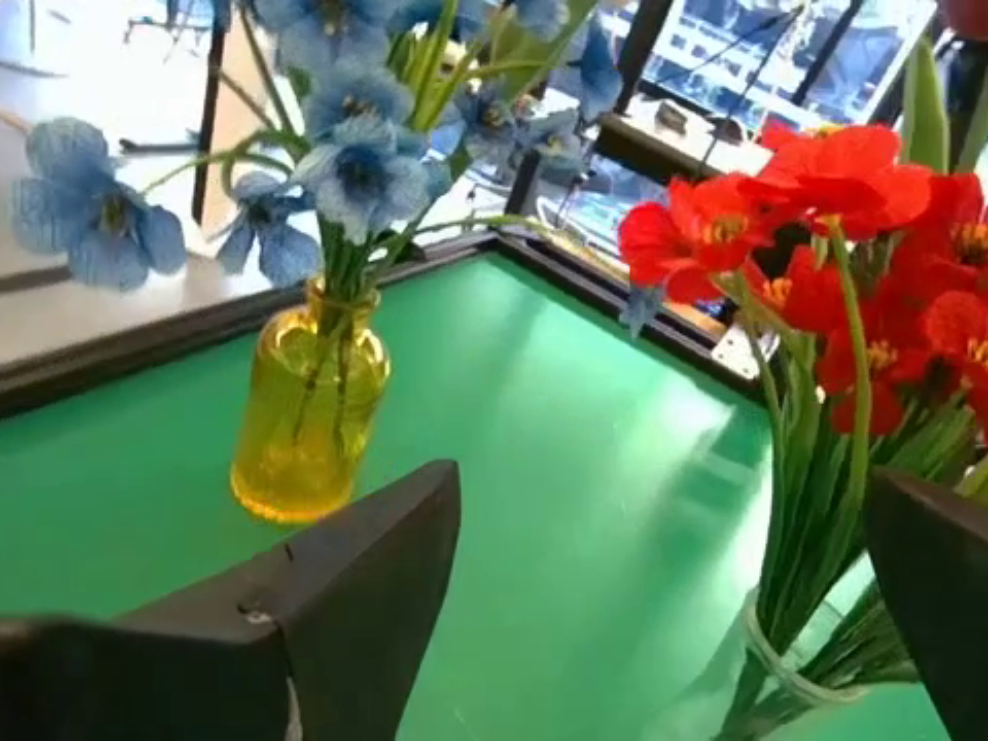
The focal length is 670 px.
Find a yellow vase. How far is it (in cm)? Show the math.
Location: (307, 412)
Edge pixels: (247, 389), (374, 418)
Span in pixels = √((374 − 247)² + (418 − 389)²) = 130 px
True span ≈ 6.1 cm
Distance = focal length × true span / span in pixels = 670 × 6.1 / 130 = 31.4 cm
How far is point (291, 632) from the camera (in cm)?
6.0
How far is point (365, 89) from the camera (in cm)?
23.9
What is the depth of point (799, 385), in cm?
18.9
